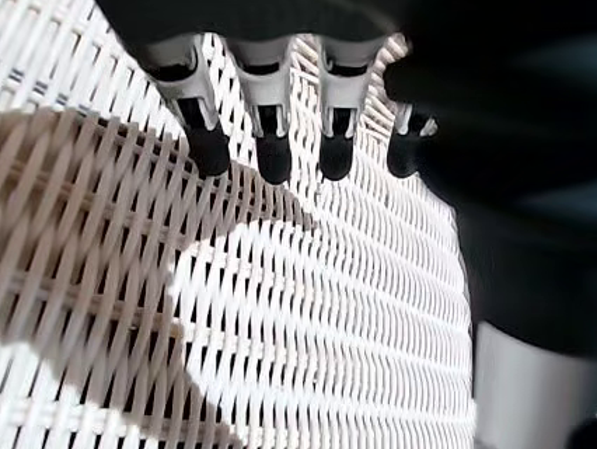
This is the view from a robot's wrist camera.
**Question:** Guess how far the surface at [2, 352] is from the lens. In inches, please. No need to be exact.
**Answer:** Around 3 in.

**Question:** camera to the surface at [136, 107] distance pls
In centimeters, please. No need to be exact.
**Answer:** About 13 cm from the camera.

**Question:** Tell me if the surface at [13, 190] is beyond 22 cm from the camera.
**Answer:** no

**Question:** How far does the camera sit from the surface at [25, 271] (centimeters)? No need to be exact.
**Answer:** Around 9 cm.

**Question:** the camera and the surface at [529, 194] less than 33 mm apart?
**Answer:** no

